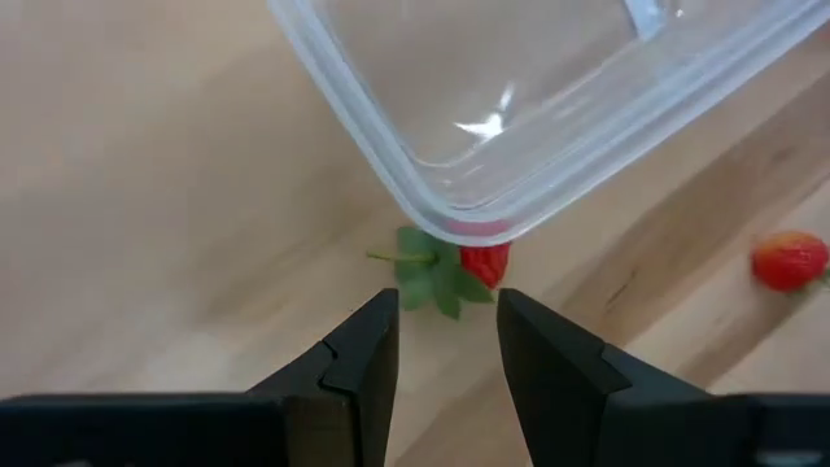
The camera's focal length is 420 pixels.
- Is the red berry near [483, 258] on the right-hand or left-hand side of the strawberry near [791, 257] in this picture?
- Left
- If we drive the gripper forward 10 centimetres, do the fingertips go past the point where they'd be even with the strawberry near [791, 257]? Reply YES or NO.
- YES
